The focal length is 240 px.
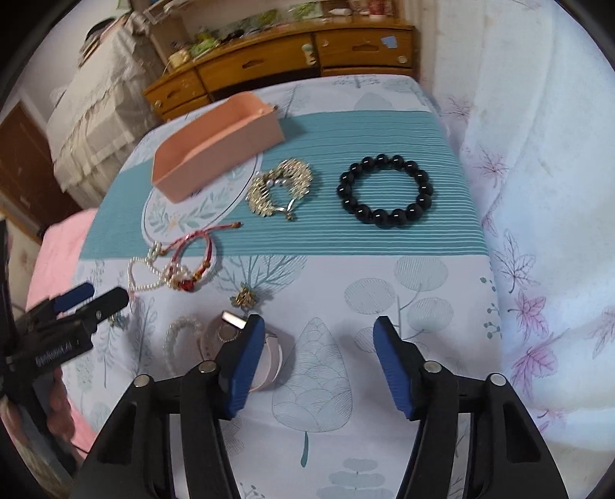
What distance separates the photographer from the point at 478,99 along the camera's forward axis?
0.269m

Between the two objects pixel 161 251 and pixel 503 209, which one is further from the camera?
pixel 503 209

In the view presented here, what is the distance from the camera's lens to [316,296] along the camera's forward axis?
182 mm

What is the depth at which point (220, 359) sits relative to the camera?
8.1 centimetres

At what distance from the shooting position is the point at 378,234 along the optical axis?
7.65 inches

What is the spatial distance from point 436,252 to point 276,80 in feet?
2.995

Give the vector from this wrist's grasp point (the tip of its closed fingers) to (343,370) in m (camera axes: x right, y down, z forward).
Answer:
(0.017, 0.039, 0.026)

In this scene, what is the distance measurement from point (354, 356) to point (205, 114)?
1.269ft

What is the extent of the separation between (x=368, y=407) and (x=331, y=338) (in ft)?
0.191

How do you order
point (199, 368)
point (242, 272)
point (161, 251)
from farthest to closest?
1. point (161, 251)
2. point (242, 272)
3. point (199, 368)

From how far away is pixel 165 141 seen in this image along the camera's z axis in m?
0.281

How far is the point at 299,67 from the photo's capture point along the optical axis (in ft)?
2.102

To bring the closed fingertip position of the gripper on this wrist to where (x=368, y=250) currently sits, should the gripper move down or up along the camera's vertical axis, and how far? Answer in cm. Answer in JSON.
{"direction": "up", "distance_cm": 4.8}

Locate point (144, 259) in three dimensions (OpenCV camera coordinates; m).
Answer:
(-0.217, -0.006, 0.238)

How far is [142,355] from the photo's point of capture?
0.612ft

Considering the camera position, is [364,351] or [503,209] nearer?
[364,351]

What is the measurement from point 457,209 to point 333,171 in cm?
13.2

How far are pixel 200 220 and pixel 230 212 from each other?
0.131ft

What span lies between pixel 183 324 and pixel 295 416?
132 millimetres

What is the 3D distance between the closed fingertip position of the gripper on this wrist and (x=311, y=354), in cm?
4.6

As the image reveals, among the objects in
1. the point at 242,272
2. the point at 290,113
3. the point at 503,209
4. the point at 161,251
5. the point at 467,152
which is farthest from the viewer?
the point at 467,152

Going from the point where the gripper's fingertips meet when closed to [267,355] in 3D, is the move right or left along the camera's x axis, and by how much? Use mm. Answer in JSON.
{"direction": "left", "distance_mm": 39}

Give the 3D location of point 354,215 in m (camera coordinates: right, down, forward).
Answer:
(0.033, -0.044, 0.205)

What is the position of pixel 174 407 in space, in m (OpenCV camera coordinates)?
(-0.052, 0.052, 0.062)

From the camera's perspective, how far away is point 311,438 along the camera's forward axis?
0.137 m

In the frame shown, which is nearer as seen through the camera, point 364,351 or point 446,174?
point 364,351

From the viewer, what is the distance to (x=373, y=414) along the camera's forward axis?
13.7 cm
